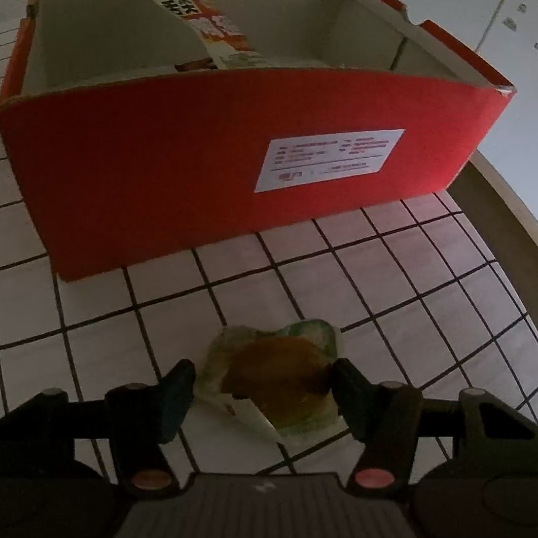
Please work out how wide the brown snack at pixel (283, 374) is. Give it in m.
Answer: 0.037m
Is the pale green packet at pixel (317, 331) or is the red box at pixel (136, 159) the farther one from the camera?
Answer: The pale green packet
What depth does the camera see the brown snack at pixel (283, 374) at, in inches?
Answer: 5.3in
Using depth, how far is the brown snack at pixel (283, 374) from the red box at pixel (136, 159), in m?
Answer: 0.095m
